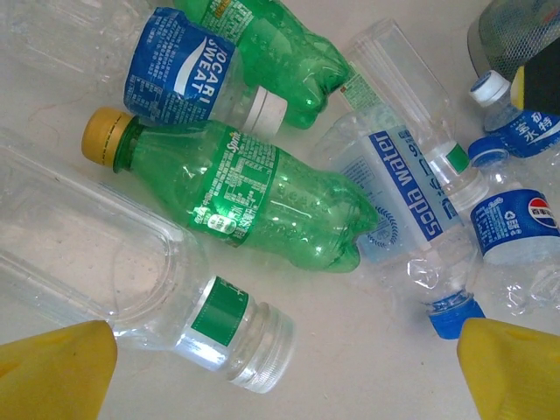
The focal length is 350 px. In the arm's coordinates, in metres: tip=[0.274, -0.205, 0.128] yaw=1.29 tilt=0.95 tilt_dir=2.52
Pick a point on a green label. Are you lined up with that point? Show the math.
Green label: pixel (219, 319)
Spot straight below the gripper: (222, 347)
Offset right in the picture ≈ -0.003 m
Offset up in the picture ≈ 0.012 m
Picture right, in the arm's axes = (cos(yaw), sin(yaw)) = (cos(1.29), sin(1.29)) = (0.277, 0.961)
Picture up, in the arm's axes = (-sin(yaw), cos(yaw)) = (-0.961, 0.277)
Move = offset right · picture right + offset up · picture up = -0.003 · (0.277, 0.961) + 0.012 · (-0.961, 0.277) = (-0.012, 0.000) m
Target = tip + move = (0.274, -0.205) + (-0.012, 0.000) = (0.262, -0.205) m
Length of the move = √((-0.012)² + 0.000²) = 0.012 m
Lined up (within 0.02 m)? 0.012 < 0.02, so yes
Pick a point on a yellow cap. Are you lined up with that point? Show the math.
Yellow cap: pixel (103, 137)
Spot straight below the gripper: (222, 347)
Offset right in the picture ≈ -0.065 m
Offset up in the picture ≈ 0.095 m
Picture right, in the arm's axes = (cos(yaw), sin(yaw)) = (cos(1.29), sin(1.29)) = (0.277, 0.961)
Picture up, in the arm's axes = (-sin(yaw), cos(yaw)) = (-0.961, 0.277)
Move = offset right · picture right + offset up · picture up = -0.065 · (0.277, 0.961) + 0.095 · (-0.961, 0.277) = (-0.109, -0.036) m
Target = tip + move = (0.274, -0.205) + (-0.109, -0.036) = (0.165, -0.241) m
Length of the move = √((-0.109)² + (-0.036)²) = 0.115 m
Lined up (within 0.02 m)? 0.115 ≥ 0.02, so no
